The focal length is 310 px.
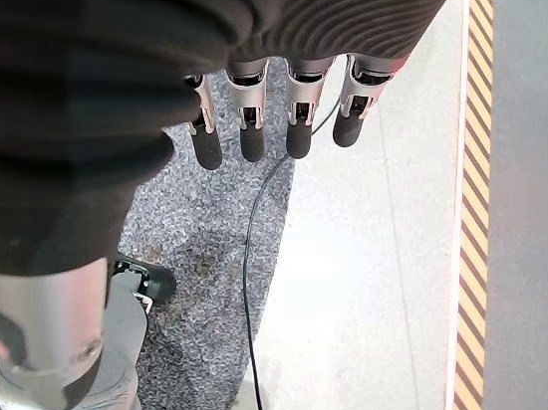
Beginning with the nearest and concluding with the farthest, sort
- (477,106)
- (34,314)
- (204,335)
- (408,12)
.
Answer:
1. (408,12)
2. (34,314)
3. (204,335)
4. (477,106)

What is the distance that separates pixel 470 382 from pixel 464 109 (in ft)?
2.08

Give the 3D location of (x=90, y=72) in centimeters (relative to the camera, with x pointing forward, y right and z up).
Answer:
(4.0, -2.3, 1.6)

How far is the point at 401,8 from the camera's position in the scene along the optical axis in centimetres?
6.9

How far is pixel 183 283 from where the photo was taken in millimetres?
506

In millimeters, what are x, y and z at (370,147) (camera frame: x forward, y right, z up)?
(682, 207, 120)

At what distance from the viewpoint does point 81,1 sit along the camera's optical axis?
0.116 ft

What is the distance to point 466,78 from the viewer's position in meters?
0.82

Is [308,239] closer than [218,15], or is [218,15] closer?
[218,15]

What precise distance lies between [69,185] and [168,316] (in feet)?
1.65

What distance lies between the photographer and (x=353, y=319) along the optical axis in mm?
598

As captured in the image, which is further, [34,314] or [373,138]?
[373,138]

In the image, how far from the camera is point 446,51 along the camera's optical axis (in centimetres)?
81.4

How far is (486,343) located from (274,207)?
57.6 cm

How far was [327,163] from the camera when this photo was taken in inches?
25.20

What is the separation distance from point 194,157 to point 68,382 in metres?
0.45

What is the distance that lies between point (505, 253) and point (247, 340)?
2.143 ft

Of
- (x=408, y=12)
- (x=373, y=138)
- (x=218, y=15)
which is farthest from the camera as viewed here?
(x=373, y=138)

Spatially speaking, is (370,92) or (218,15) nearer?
(218,15)

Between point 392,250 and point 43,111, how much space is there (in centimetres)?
68.2

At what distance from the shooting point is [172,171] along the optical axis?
1.751 feet

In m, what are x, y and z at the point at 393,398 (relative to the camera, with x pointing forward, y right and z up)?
(0.601, 0.235, -0.382)

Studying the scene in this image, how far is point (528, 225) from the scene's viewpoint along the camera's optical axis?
0.80 meters
